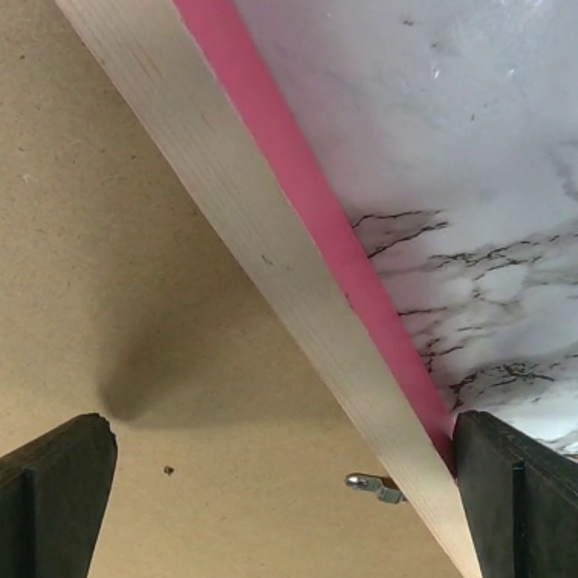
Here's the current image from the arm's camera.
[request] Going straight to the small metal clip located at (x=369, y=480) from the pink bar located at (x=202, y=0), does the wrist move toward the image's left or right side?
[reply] right
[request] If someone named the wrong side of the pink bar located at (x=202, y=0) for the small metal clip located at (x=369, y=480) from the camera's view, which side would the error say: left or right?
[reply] left
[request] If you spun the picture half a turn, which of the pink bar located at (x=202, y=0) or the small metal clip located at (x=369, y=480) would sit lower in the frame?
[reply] the pink bar
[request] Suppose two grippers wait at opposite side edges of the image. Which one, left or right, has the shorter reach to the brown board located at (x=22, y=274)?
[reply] left
